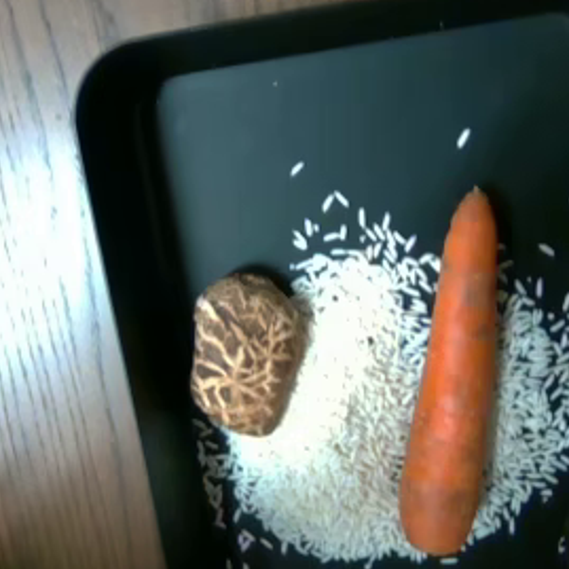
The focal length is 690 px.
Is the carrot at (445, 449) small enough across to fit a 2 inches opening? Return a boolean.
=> True
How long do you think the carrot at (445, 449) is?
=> 5.2 inches
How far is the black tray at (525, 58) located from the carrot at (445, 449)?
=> 5.6 inches
